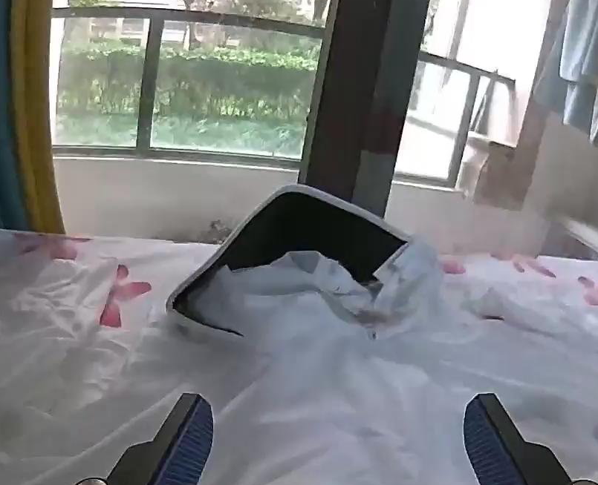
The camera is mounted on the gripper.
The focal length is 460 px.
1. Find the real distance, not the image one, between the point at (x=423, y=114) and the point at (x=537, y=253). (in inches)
37.4 in
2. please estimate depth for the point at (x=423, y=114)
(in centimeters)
208.5 cm
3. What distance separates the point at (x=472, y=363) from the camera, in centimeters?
32.9 cm
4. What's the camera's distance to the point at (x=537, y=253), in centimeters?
219.6 cm
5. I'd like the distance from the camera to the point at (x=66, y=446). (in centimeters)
19.6 cm
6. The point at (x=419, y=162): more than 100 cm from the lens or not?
Yes
